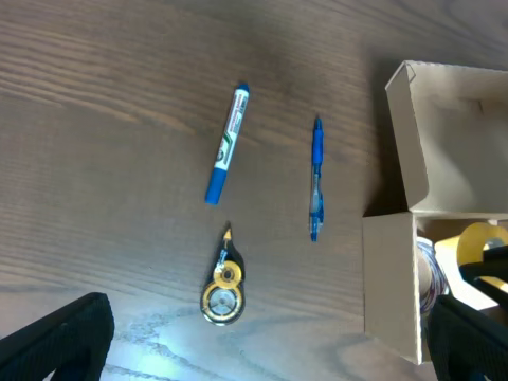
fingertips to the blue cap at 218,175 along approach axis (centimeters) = 27
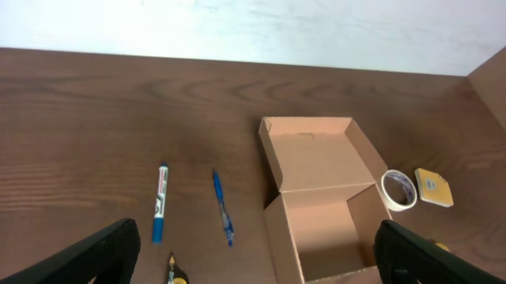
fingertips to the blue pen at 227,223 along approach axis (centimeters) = 28
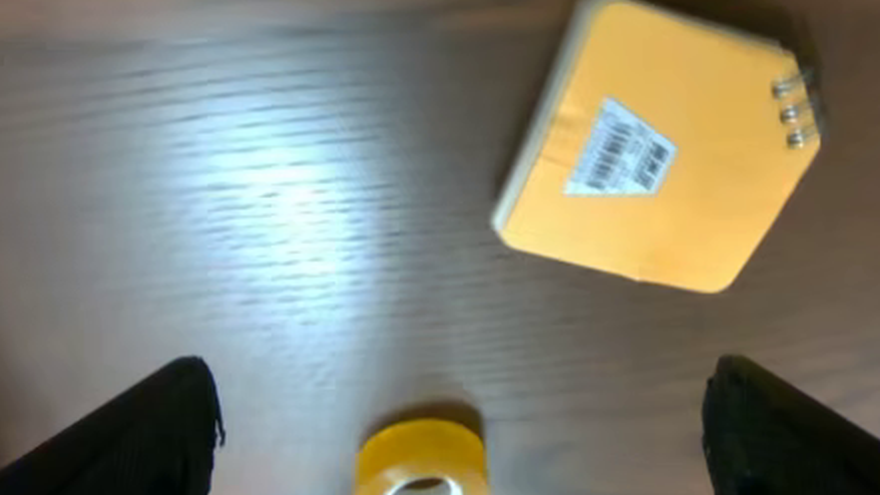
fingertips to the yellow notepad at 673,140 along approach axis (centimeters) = 10
